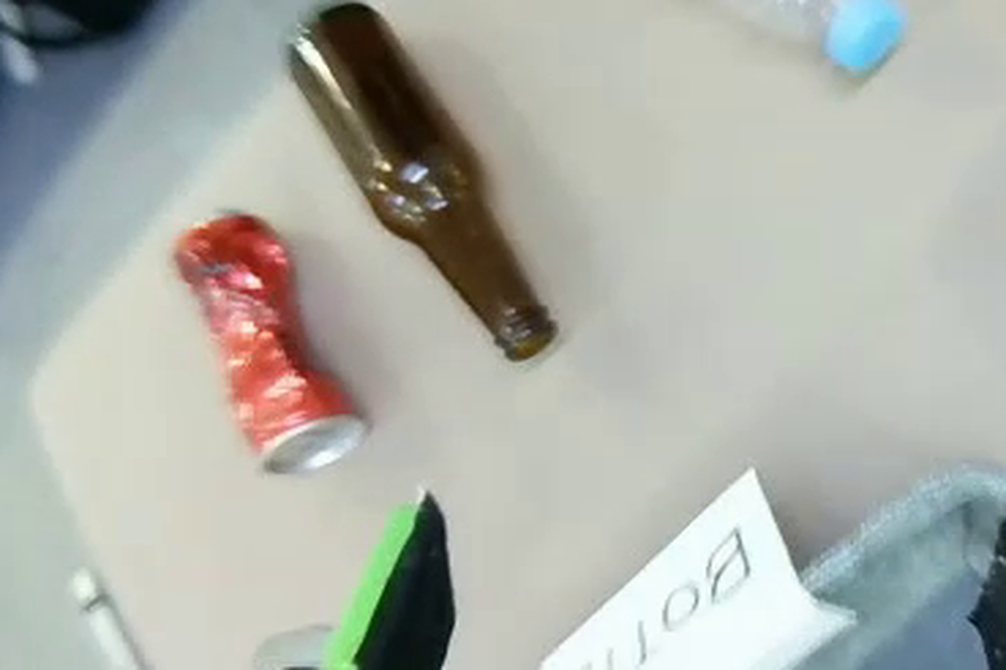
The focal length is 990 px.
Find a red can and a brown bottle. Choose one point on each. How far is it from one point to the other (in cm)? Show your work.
Red can: pixel (298, 418), depth ≈ 42.5 cm
Brown bottle: pixel (413, 167), depth ≈ 41.3 cm
Difference in the image plane ≈ 12.4 cm
Depth difference = 42.5 - 41.3 = 1.2 cm
Straight-line distance = √(difference in the image plane² + depth difference²) = √(12.4² + 1.2²) = 12.5 cm
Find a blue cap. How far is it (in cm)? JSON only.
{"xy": [868, 25], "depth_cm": 37.5}
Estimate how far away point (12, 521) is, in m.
1.742
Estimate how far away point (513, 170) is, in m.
0.454
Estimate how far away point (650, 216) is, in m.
0.431
